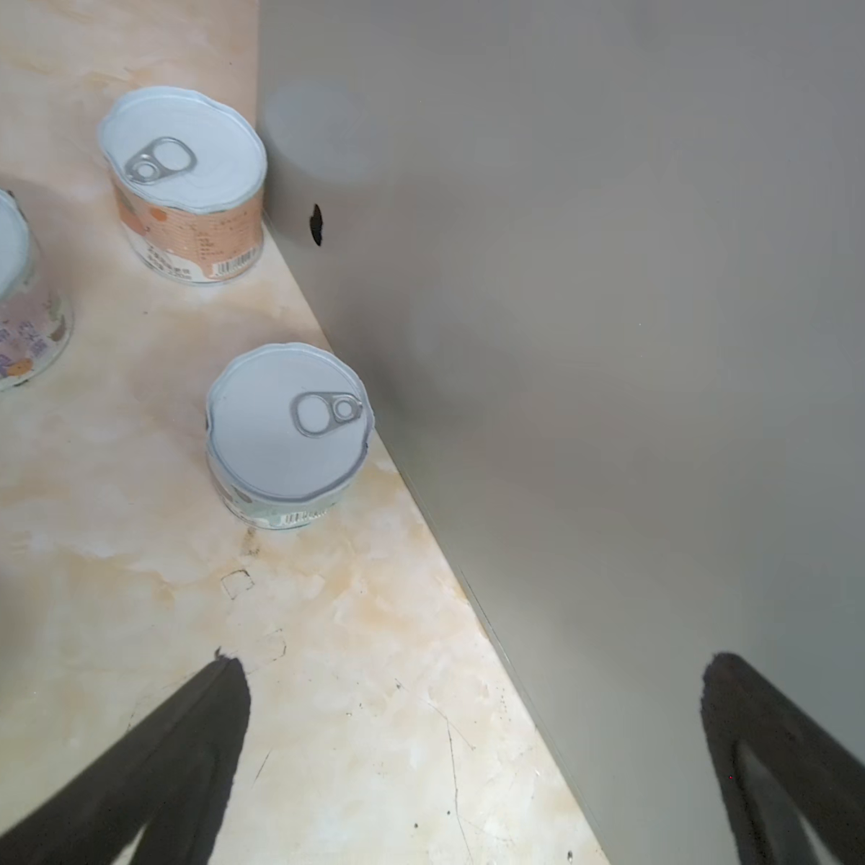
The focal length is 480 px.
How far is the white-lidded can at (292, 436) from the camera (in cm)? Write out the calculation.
Actual size ≈ 7.1 cm
Edge pixels: (206, 436), (370, 436)
Size in the image = 370 - 206 = 164 px
Distance from the camera = focal length * actual size / size in the image = 480 * 7.1 / 164 = 20.8 cm
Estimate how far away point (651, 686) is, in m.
0.180
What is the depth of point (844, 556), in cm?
10.8
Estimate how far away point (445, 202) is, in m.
0.170
